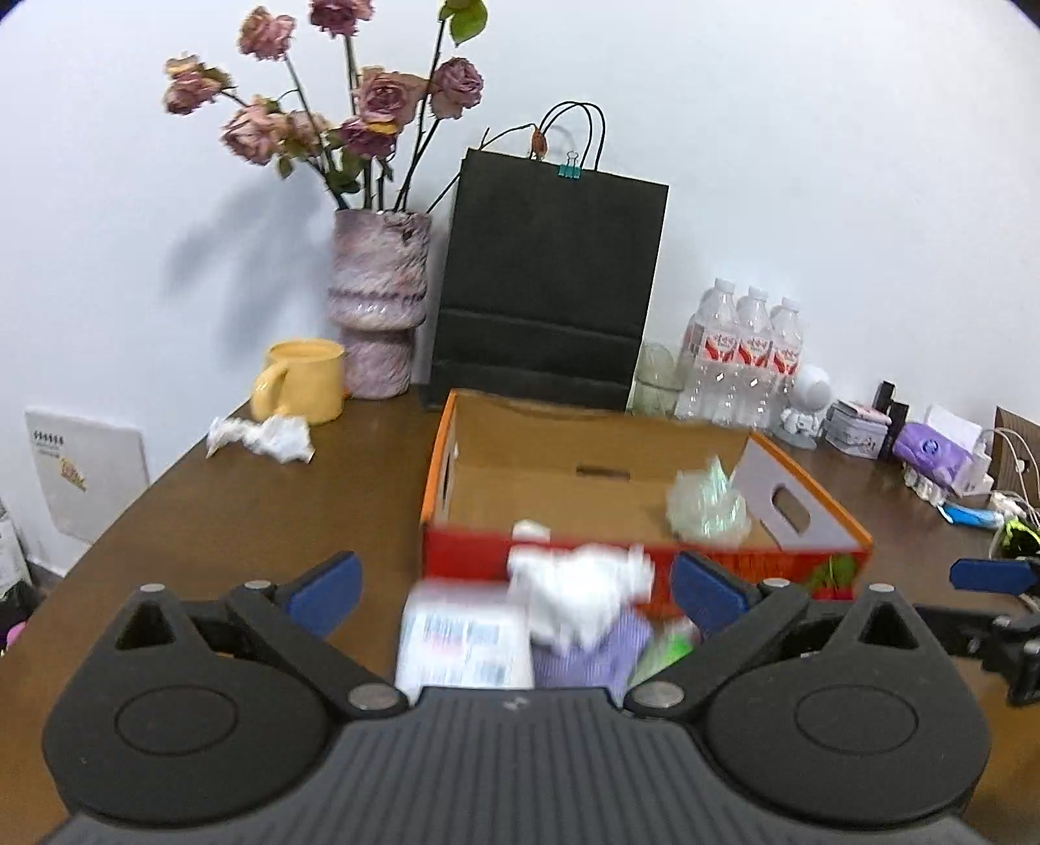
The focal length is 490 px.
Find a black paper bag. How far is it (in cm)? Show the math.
Pixel: (550, 265)
Edge pixels: (444, 275), (646, 306)
Apparent size = √((646 - 444)² + (306 - 275)²) = 204 px
Physical size ≈ 25.1 cm
Depth = focal length × physical size / apparent size = 490 × 25.1 / 204 = 60.3 cm
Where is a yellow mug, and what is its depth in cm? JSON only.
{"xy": [301, 383], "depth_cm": 49.0}
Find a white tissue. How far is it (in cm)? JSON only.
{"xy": [283, 438], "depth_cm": 44.3}
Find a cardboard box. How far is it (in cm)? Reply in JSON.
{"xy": [593, 476], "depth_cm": 49.6}
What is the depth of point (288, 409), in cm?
49.8
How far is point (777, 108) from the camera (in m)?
0.564
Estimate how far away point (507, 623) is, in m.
0.232
